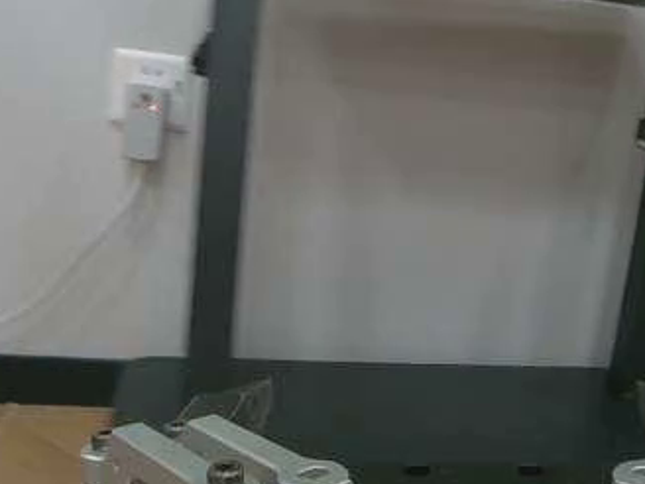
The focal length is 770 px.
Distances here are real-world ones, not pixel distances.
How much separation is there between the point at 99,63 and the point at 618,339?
70.1 centimetres

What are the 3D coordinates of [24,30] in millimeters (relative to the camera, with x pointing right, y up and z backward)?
(-324, 233, -882)

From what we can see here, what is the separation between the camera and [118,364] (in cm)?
97.7

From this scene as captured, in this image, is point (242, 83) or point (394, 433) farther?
point (394, 433)

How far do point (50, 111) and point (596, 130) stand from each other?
0.66m

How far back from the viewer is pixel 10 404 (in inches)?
38.31

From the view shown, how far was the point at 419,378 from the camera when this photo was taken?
37.51 inches

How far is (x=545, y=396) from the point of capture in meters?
0.92

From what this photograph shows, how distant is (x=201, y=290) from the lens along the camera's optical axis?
65.3 centimetres

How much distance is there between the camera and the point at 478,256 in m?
0.99

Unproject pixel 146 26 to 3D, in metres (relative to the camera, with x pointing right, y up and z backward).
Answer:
(-0.196, 0.243, -0.890)

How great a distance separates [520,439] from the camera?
810mm

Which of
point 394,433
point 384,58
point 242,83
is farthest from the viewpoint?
point 384,58

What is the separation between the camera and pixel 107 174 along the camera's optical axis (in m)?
0.93

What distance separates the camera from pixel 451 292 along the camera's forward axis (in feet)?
3.28

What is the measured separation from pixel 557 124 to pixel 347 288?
13.41 inches

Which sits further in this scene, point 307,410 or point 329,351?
point 329,351

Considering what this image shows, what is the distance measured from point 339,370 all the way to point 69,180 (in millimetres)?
387

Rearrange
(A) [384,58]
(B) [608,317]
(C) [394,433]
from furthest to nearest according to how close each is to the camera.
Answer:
1. (B) [608,317]
2. (A) [384,58]
3. (C) [394,433]

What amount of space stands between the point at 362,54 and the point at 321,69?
0.05 metres

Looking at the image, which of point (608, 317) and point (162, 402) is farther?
point (608, 317)

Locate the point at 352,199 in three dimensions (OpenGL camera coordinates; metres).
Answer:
(0.040, 0.052, -0.960)

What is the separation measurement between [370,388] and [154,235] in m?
0.32
